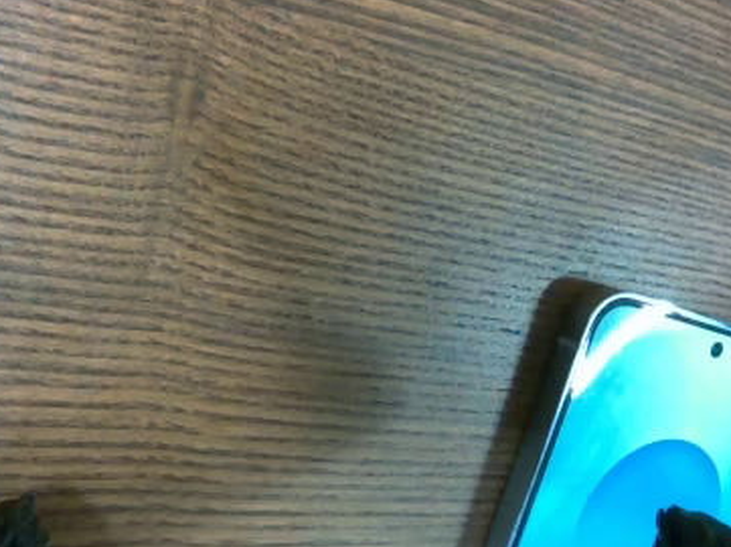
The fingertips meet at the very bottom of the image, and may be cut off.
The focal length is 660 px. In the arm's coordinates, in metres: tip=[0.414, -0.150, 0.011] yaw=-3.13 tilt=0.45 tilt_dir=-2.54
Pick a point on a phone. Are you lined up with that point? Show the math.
Phone: at (677, 394)
Going straight down, the gripper lands at: (308, 475)
Error right in the picture ≈ 0.078 m
Error up in the picture ≈ 0.008 m
Picture right, in the arm's axes = (cos(yaw), sin(yaw)) = (cos(-3.13), sin(-3.13)) = (-1.000, -0.012)
Picture up, in the arm's axes = (-sin(yaw), cos(yaw)) = (0.012, -1.000)
Move = error right · picture right + error up · picture up = 0.078 · (-1.000, -0.012) + 0.008 · (0.012, -1.000) = (-0.078, -0.009) m
New position = tip + move = (0.414, -0.150) + (-0.078, -0.009) = (0.336, -0.159) m
Distance to move = √((-0.078)² + (-0.009)²) = 0.079 m
Lined up (within 0.02 m)? 0.079 ≥ 0.02, so no
